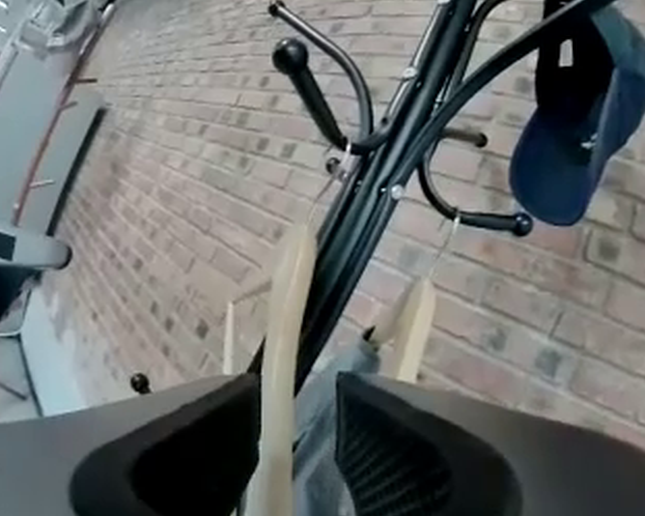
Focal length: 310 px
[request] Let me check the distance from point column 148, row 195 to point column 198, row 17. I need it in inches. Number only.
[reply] 33.3
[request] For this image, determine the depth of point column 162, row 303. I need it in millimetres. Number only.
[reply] 804
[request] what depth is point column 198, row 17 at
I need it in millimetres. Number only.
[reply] 1055
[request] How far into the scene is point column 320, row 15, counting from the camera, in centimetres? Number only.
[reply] 71.0
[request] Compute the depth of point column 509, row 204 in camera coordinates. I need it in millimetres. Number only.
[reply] 452
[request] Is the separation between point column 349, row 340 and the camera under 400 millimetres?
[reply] No
